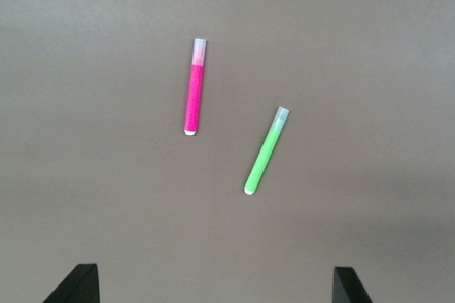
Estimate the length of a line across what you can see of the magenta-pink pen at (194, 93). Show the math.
Physical size ≈ 13.0 cm
Endpoints: (190, 134), (200, 40)
Apparent size = sqrt((200 - 190)^2 + (134 - 40)^2) = 95 px
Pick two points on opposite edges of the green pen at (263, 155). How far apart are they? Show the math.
Physical size ≈ 13.3 cm
Endpoints: (247, 194), (285, 108)
Apparent size = sqrt((285 - 247)^2 + (194 - 108)^2) = 94 px
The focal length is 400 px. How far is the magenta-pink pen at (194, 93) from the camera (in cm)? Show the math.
Depth = focal length * physical size / apparent size = 400 * 13.0 / 95 = 54.7 cm
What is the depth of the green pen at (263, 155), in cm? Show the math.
Depth = focal length * physical size / apparent size = 400 * 13.3 / 94 = 56.6 cm
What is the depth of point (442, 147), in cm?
56.2
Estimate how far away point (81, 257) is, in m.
0.59
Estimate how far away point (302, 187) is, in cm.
57.3
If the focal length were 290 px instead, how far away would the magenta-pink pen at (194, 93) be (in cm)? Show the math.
Depth = focal length * physical size / apparent size = 290 * 13.0 / 95 = 39.7 cm
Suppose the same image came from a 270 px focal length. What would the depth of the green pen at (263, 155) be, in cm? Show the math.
Depth = focal length * physical size / apparent size = 270 * 13.3 / 94 = 38.2 cm
